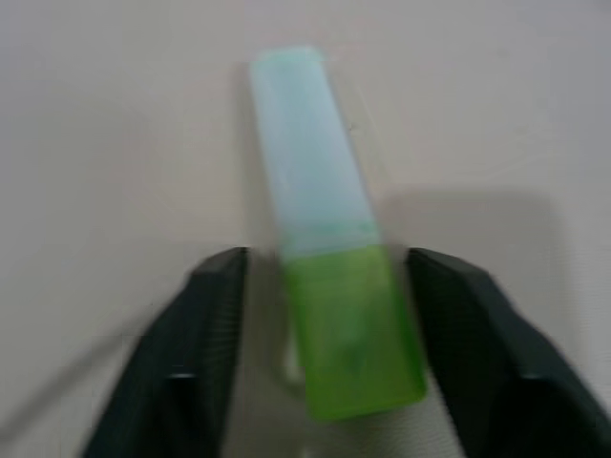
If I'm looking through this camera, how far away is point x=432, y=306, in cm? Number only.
8.8

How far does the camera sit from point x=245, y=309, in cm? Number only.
9.9

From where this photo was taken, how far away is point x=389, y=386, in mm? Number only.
81

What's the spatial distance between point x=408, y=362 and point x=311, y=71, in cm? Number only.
8.6

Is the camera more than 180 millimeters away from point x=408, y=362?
Nope.

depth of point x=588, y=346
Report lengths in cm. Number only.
9.7

